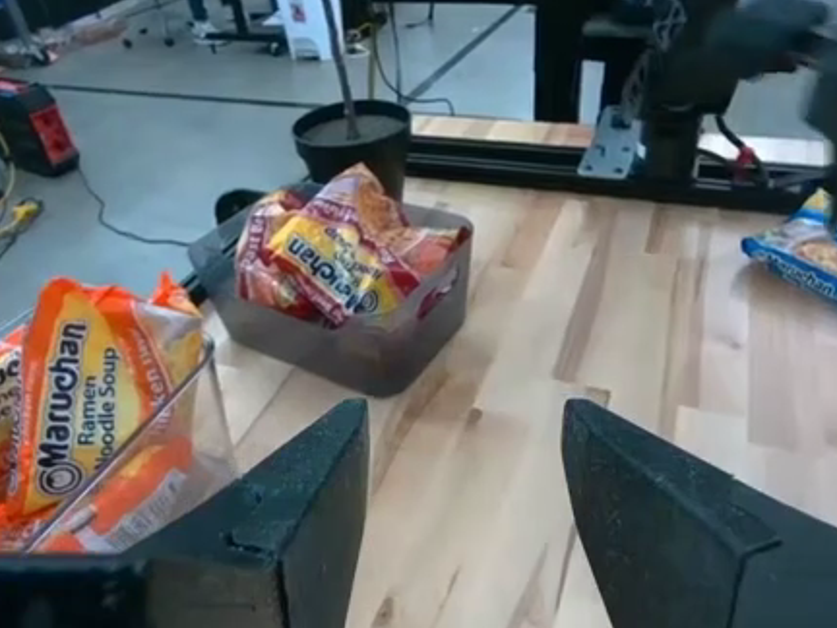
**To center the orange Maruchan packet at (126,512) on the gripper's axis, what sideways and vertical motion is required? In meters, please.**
left by 0.163 / down by 0.159

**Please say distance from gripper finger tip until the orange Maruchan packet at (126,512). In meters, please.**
0.292

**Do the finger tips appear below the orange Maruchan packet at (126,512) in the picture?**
no

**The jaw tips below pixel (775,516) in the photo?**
no

